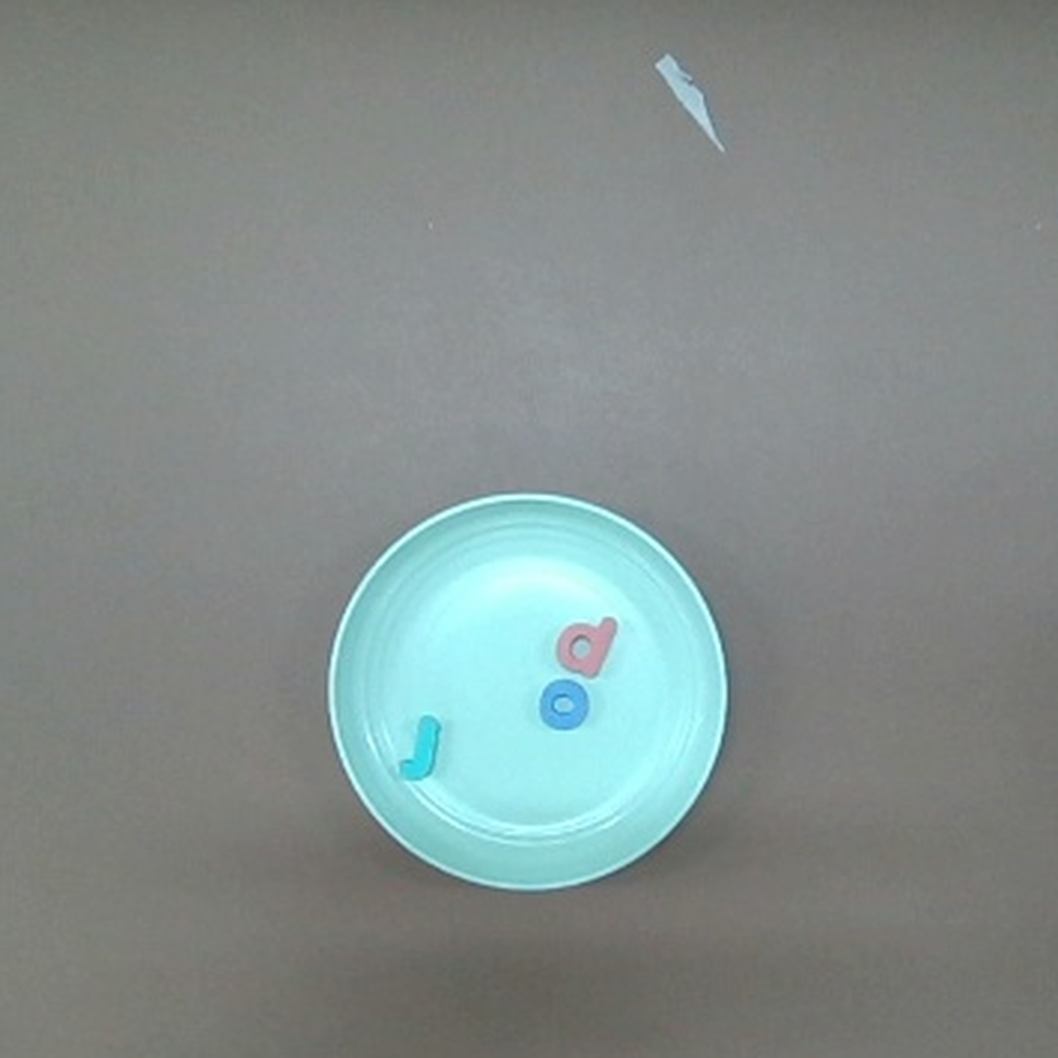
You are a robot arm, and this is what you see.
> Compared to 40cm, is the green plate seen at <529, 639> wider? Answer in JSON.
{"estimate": false}
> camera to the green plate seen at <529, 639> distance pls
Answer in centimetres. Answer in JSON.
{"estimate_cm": 58.9}
